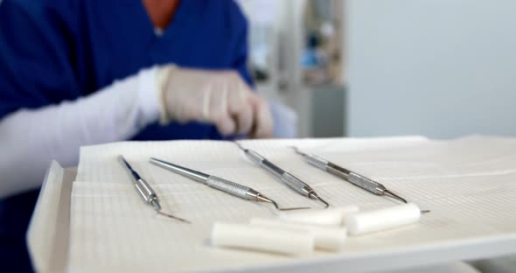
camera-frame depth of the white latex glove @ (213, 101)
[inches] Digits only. 25.3
